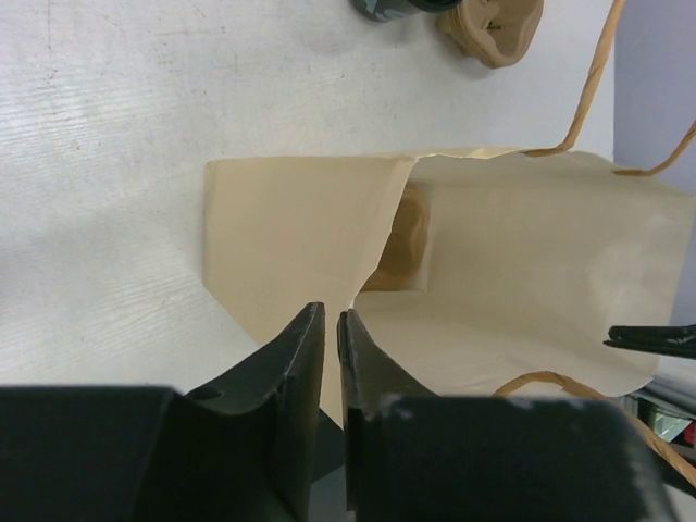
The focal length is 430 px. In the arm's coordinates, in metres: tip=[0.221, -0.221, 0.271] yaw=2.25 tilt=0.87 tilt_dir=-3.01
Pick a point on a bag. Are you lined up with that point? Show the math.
Bag: pixel (549, 249)
Spot straight below the gripper: (187, 240)
Error right in the image ≈ 0.223 m
Error up in the image ≈ 0.000 m
Image right, in the arm's axes = (cos(yaw), sin(yaw)) = (cos(2.25), sin(2.25)) = (-0.628, 0.778)
Image up, in the arm's axes = (-sin(yaw), cos(yaw)) = (-0.778, -0.628)
Move = error right * image right + error up * image up = 0.223 * (-0.628, 0.778) + 0.000 * (-0.778, -0.628) = (-0.140, 0.173) m
New position = tip + move = (0.221, -0.221) + (-0.140, 0.173) = (0.081, -0.048) m
Distance to move = sqrt((-0.140)^2 + 0.173^2) = 0.223 m
Lined up (within 0.02 m)? 0.223 >= 0.02, so no
